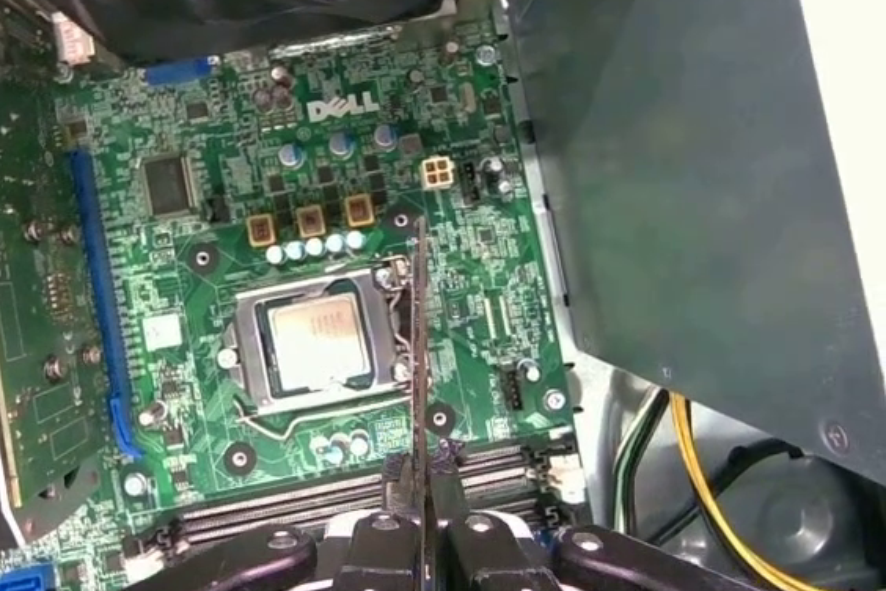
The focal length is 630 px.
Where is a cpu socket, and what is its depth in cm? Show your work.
Pixel: (314, 338)
Edges: (239, 357), (392, 327)
Apparent size = sqrt((392 - 239)**2 + (357 - 327)**2) = 156 px
Real size ~ 5.7 cm
Depth = focal length * real size / apparent size = 630 * 5.7 / 156 = 23.0 cm
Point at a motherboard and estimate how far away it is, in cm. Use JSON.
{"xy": [179, 239], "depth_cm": 23.3}
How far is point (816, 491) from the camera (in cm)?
24.7
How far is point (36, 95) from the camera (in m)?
0.21
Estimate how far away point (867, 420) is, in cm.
9.9
